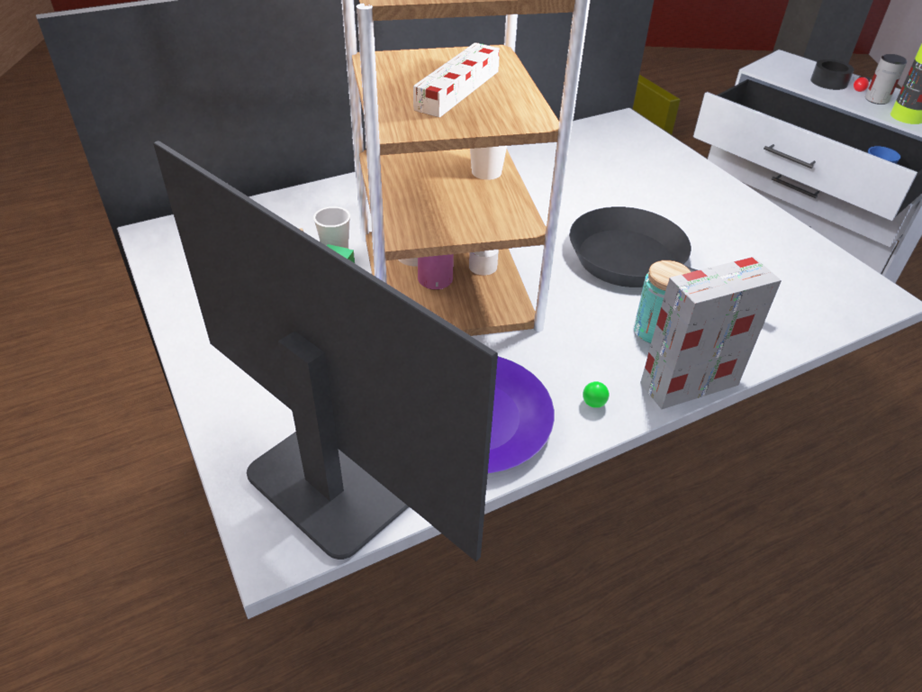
Where along the depth axis is the cup at (x=337, y=232), counting from the camera (meters)? Return JSON.
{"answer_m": 1.39}

The pan at (x=627, y=243) is how far from the camera (meters)? Return JSON.
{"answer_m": 1.51}

distance the pan at (x=627, y=243) and the box at (x=455, y=79)
(Unit: meters) Return JSON.
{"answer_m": 0.58}

Estimate how far from the lens the cylinder at (x=483, y=262) is. (Unit: meters) Return JSON.
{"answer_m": 1.38}

What's the depth of the box at (x=455, y=79) in this frame (meters)? Return JSON.
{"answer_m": 1.08}

How far back from the lens is pixel (x=545, y=303) (meters)? Return JSON.
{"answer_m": 1.27}

